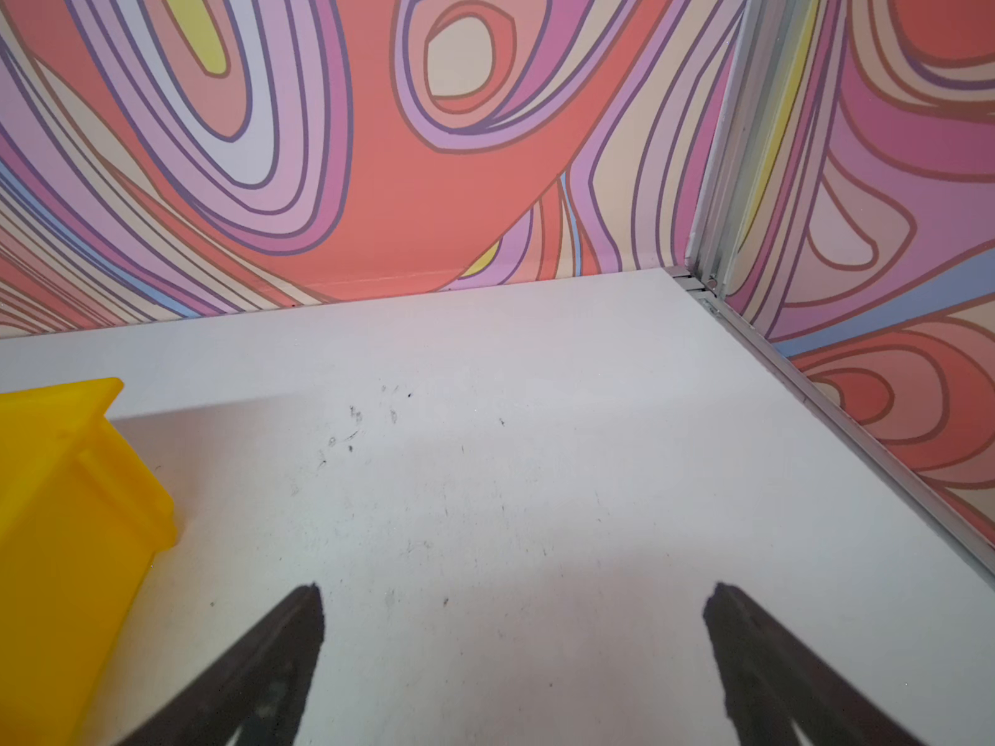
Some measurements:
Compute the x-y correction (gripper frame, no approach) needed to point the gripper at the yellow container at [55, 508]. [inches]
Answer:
Left by 6.6 inches, then down by 1.0 inches
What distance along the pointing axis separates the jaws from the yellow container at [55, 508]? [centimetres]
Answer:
~5.8 centimetres
